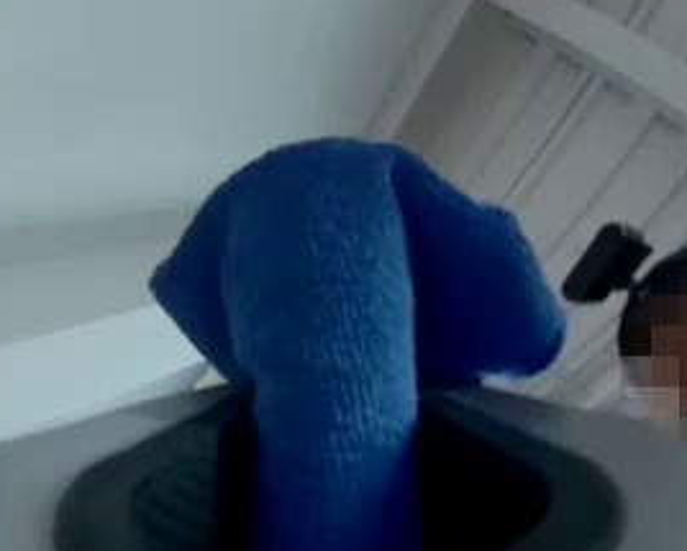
Give a pixel on the cloth, and its distance along the optical axis in inches.
(x=349, y=411), 3.5 inches

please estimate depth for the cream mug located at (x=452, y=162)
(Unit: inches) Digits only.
not in this picture

How far does pixel (x=575, y=103) lie from the point of view of this shot? (Unit: inches) Digits only.
56.9

